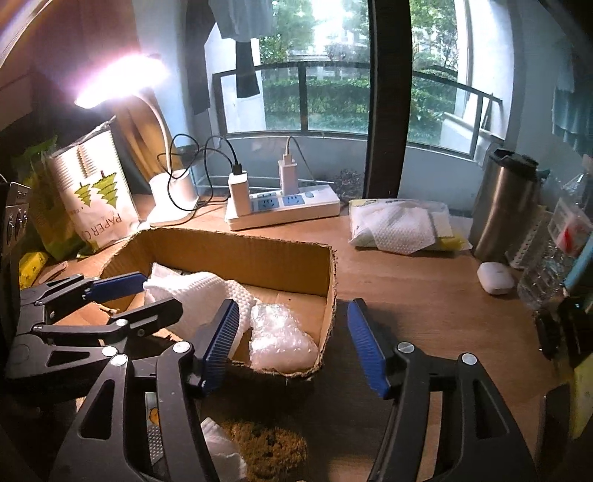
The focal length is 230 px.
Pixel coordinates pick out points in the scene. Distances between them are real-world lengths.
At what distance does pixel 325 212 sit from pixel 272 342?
0.842 feet

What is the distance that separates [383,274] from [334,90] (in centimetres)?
37.3

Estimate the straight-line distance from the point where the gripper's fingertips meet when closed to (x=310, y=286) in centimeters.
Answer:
11.8

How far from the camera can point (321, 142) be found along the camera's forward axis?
18.59 inches

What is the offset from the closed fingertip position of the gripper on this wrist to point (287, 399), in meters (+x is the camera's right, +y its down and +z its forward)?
(-0.006, 0.101, 0.037)

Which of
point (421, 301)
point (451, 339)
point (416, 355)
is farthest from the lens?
point (421, 301)

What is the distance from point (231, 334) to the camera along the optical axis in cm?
10.2

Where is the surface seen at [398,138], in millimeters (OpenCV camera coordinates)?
(197, -194, 363)

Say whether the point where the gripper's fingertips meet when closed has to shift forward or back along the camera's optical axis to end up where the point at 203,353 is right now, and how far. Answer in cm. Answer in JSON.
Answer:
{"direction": "back", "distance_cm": 5.6}

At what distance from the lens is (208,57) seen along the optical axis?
36.2 centimetres

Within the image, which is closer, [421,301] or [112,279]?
[112,279]

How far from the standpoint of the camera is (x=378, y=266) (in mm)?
284

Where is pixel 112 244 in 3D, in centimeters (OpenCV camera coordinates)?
(-35.5, 0.6, 34.6)

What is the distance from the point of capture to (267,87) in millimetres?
408

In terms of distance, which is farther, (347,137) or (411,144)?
(411,144)

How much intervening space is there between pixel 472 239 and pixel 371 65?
366mm

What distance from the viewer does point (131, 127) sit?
343 millimetres

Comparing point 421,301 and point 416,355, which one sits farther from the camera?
point 421,301

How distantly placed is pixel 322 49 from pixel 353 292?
45.1cm

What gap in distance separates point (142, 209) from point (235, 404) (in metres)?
0.462

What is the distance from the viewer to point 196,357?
0.071 metres

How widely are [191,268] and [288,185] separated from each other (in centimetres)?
20.9

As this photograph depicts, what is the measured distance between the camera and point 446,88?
3.800ft

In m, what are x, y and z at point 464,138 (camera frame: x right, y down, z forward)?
(1.441, -0.875, 1.373)

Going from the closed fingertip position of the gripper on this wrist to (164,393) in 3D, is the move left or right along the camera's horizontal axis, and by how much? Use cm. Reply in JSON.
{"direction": "left", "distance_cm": 3.9}

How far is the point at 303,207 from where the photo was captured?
1.186 feet

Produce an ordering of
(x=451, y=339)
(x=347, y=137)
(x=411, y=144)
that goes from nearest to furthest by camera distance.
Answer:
1. (x=451, y=339)
2. (x=347, y=137)
3. (x=411, y=144)
